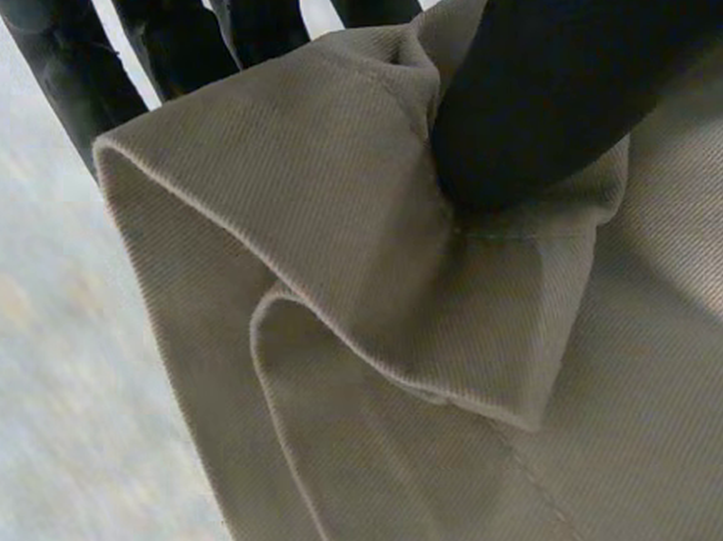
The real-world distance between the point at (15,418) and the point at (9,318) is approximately 92 millimetres.
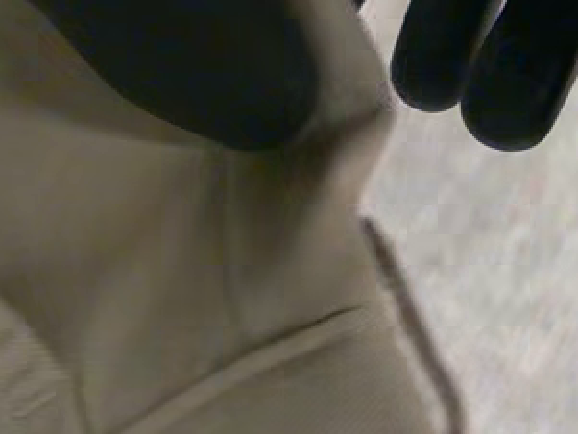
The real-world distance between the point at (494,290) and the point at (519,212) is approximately 69 millimetres.
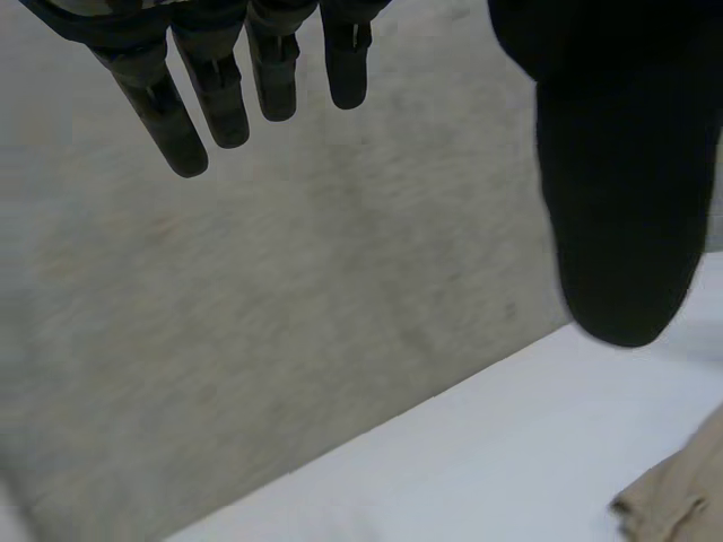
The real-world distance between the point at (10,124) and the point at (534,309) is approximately 829 millimetres.
